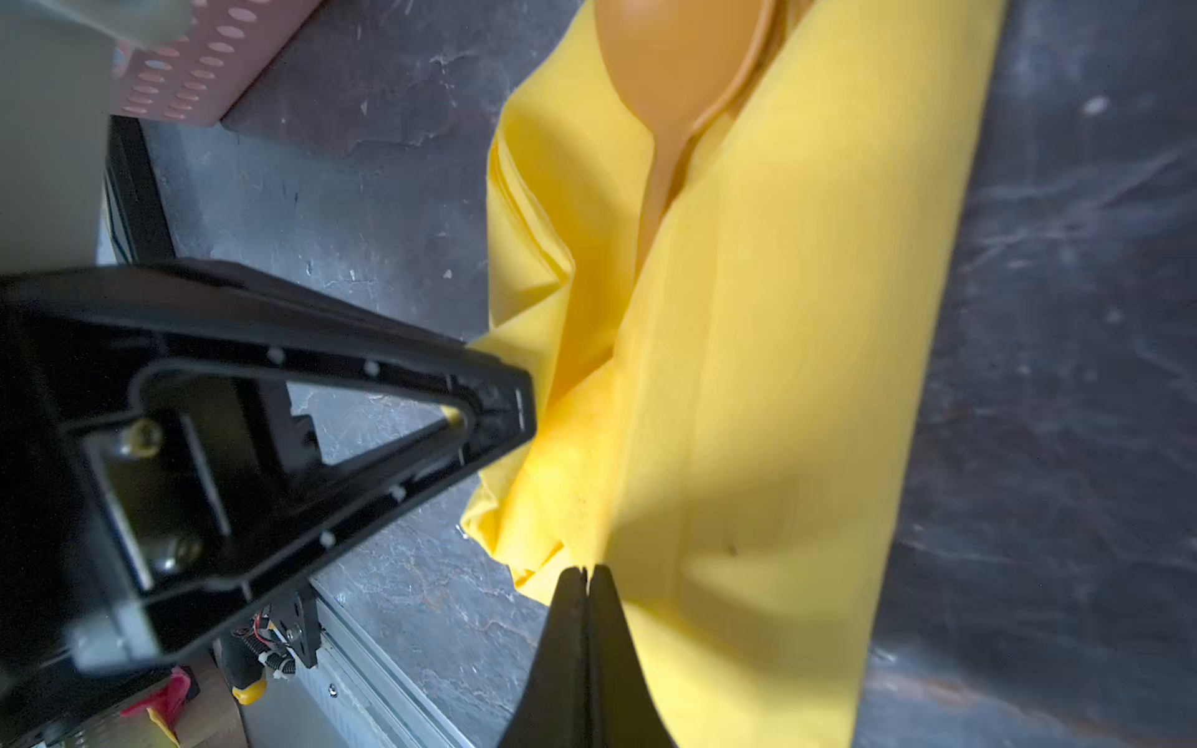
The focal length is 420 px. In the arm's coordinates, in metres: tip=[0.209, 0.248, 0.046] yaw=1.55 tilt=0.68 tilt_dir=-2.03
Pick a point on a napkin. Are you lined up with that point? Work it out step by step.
Napkin: at (777, 388)
Where the gripper would land if it went straight down: (655, 522)
Offset right in the picture ≈ 0.032 m
Offset up in the picture ≈ 0.046 m
Picture right, in the arm's axes = (cos(yaw), sin(yaw)) = (cos(1.55), sin(1.55)) = (0.021, 1.000)
Picture up, in the arm's axes = (-sin(yaw), cos(yaw)) = (-1.000, 0.021)
Move = offset right × picture right + offset up × picture up = 0.032 × (0.021, 1.000) + 0.046 × (-1.000, 0.021) = (-0.045, 0.033) m
Target = tip + move = (0.209, 0.248) + (-0.045, 0.033) = (0.164, 0.281) m
Distance to move = √((-0.045)² + 0.033²) = 0.056 m
Lined up (within 0.02 m)? 0.056 ≥ 0.02, so no
